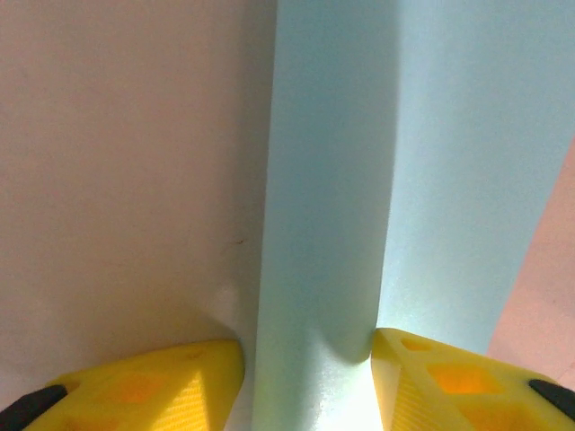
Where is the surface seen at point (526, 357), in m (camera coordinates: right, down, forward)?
(0.092, 0.055, 0.134)

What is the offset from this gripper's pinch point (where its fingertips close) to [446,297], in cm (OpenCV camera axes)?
(4.5, -1.1, 0.9)

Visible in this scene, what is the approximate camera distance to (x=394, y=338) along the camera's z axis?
0.268ft

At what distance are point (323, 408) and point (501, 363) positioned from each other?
0.147 ft

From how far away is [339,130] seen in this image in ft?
0.220

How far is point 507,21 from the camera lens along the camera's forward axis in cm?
7.2

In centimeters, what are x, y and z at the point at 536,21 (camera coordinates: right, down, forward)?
(5.3, -4.1, 7.4)

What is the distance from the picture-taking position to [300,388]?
87 mm

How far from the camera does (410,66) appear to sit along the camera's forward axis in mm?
68

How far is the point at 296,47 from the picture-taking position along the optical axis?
0.198 feet

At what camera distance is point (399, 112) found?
0.234 feet

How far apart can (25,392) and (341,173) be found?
7.9cm

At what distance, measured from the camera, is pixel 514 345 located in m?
0.127

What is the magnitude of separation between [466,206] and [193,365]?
7.4 centimetres

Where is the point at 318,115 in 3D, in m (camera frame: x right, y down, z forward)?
(0.006, -0.018, 0.065)

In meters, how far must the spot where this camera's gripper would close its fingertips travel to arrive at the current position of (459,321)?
0.054

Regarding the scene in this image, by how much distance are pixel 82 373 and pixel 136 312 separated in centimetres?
1.4

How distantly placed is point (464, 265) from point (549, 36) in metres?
0.058

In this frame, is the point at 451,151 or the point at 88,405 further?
the point at 451,151

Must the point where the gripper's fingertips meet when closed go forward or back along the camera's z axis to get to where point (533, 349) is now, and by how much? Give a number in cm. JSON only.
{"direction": "forward", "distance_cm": 3.9}

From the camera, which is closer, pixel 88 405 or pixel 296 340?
pixel 88 405

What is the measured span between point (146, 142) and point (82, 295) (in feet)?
0.109

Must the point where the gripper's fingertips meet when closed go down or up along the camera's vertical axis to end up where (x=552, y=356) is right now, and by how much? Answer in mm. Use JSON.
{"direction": "down", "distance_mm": 22}

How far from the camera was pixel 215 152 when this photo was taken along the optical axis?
0.065 meters

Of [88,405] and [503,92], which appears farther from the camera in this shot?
[503,92]
